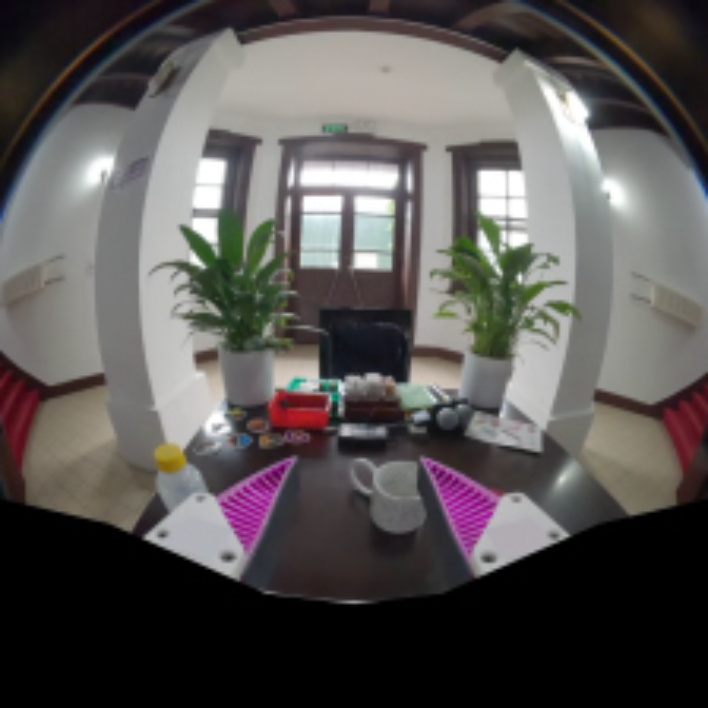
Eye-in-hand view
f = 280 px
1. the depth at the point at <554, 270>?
109.9 cm
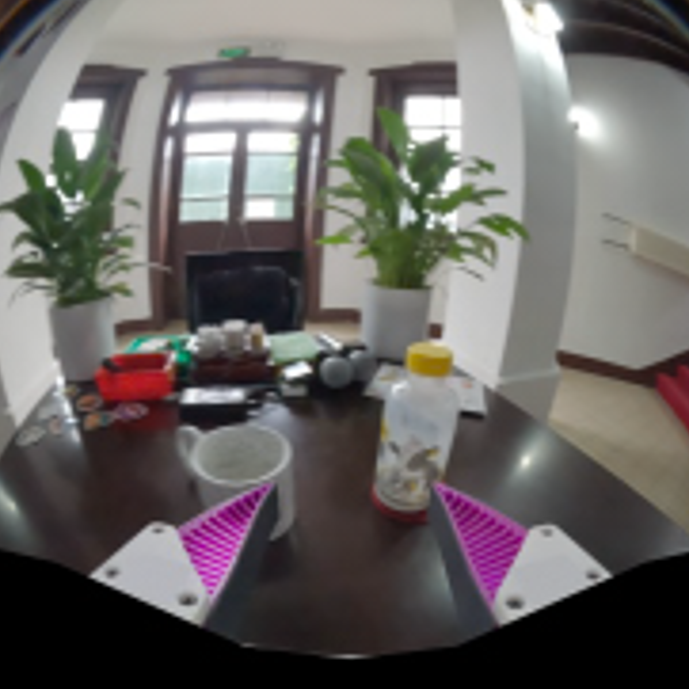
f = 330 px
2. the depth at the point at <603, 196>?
212.0 cm
